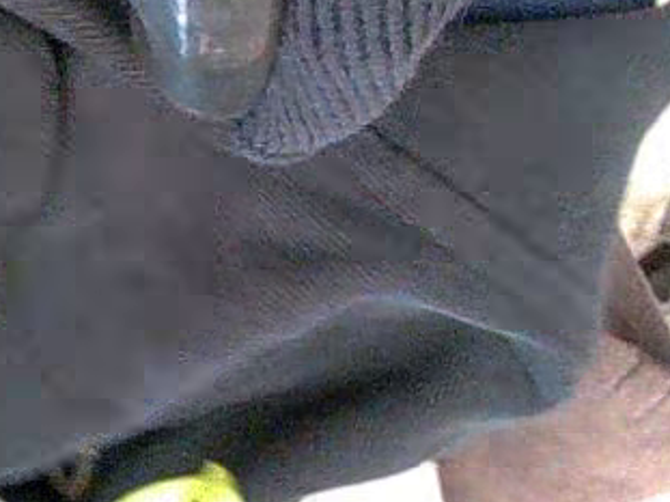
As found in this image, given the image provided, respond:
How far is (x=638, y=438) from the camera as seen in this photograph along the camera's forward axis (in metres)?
0.836

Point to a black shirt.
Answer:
(63, 268)

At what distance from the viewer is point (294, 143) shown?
88 mm

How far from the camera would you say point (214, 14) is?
0.210ft

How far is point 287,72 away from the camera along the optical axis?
2.95 inches

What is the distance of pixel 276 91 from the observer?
0.259 ft
